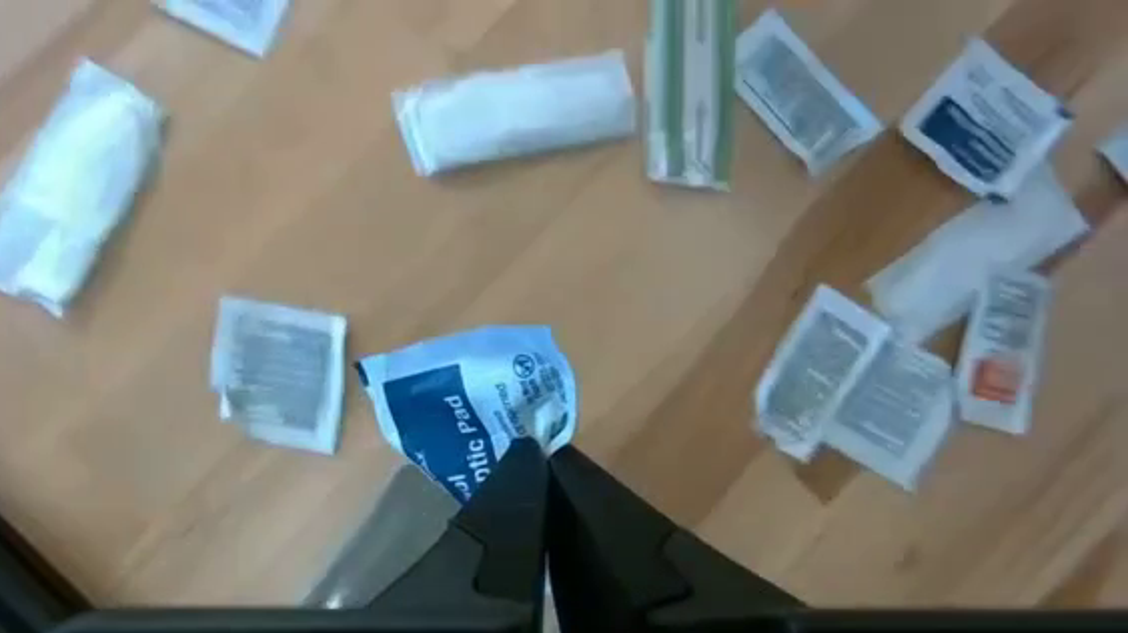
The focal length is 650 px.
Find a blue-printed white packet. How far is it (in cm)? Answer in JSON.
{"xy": [988, 123], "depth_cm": 25.5}
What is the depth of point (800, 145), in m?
0.25
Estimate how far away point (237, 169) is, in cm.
24.3
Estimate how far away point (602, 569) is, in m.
0.07
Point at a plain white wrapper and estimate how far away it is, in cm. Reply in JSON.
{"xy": [67, 199], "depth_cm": 23.8}
